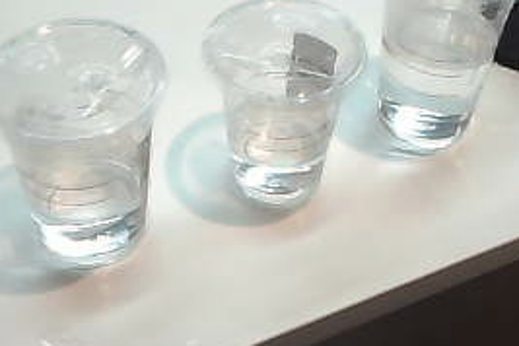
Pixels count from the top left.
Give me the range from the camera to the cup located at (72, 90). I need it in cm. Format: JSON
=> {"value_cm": 45.6}
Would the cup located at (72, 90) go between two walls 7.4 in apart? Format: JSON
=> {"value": true}
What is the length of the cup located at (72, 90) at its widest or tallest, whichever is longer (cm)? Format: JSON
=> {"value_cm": 13.7}
